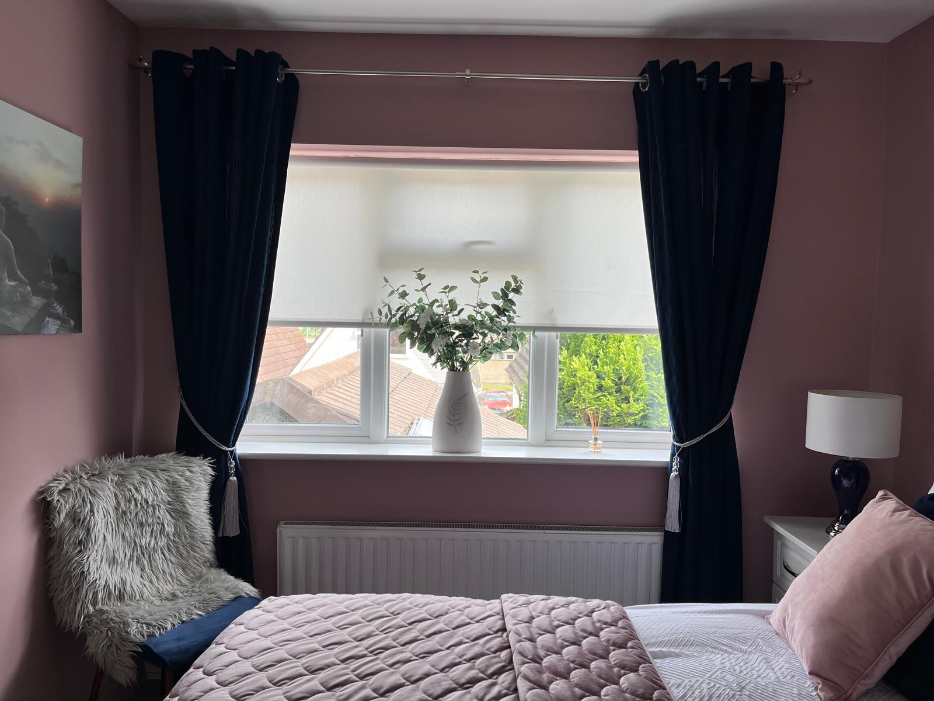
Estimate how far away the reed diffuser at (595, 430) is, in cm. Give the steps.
Opposite edges: (593, 409), (595, 452)
Real span: about 20.3 cm
Span in the image = sqrt((595 - 593)^2 + (452 - 409)^2) = 43 px
Focal length: about 620 px
Depth = focal length * real span / span in the image = 620 * 20.3 / 43 = 292.7 cm
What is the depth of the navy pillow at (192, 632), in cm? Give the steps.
Opposite edges: (138, 655), (261, 599)
Real span: about 42.7 cm
Span in the image = sqrt((261 - 138)^2 + (655 - 599)^2) = 135 px
Depth = focal length * real span / span in the image = 620 * 42.7 / 135 = 196.1 cm
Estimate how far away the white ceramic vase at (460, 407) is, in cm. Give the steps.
Opposite edges: (458, 371), (456, 453)
Real span: about 36.2 cm
Span in the image = sqrt((458 - 456)^2 + (453 - 371)^2) = 82 px
Depth = focal length * real span / span in the image = 620 * 36.2 / 82 = 273.7 cm
